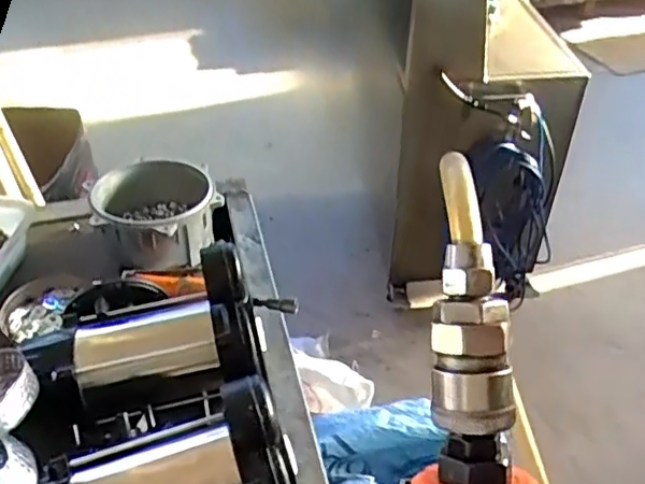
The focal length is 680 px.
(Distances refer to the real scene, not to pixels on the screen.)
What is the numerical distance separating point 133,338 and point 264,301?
0.567ft

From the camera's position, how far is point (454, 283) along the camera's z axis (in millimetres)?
185

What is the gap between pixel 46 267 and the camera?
947 mm

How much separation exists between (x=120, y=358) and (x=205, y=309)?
0.305 ft

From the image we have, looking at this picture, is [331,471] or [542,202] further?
[542,202]

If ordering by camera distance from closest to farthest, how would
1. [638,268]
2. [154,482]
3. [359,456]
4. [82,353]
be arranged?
1. [154,482]
2. [82,353]
3. [359,456]
4. [638,268]

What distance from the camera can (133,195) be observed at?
0.920 meters

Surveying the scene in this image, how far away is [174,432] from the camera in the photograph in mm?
585

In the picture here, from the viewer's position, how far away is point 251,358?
65.5 cm

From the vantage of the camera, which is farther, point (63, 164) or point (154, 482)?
point (63, 164)

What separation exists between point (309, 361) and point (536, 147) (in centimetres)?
75.7

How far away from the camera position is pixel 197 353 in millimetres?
656

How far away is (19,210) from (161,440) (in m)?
0.448

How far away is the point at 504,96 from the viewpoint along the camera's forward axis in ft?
5.287

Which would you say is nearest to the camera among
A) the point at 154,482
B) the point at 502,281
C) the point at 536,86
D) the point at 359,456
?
the point at 154,482

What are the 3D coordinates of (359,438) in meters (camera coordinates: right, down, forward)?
(0.060, 0.317, 1.097)

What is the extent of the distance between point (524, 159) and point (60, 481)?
1.341 metres

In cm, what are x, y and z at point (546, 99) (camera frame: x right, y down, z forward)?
(54.5, -34.6, 165.0)

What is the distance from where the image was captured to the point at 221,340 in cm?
64.5

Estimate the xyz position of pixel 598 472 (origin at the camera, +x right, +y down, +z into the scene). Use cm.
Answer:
(67.8, 56.7, 167.1)

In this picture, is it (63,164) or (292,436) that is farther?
(63,164)

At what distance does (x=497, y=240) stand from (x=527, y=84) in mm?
395

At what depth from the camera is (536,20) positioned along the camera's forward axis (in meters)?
1.832
